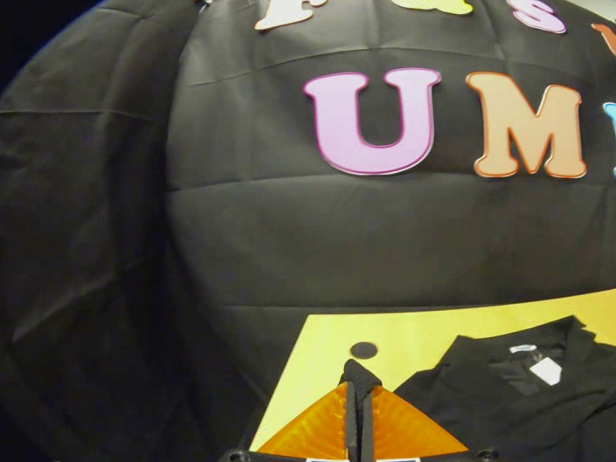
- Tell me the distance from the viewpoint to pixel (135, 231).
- 56.6 centimeters
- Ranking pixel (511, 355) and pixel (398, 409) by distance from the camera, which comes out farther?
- pixel (511, 355)
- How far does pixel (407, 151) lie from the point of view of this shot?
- 55.3 centimeters
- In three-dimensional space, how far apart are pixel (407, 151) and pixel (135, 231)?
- 64.8 centimeters
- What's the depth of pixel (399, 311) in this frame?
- 59.7 centimeters
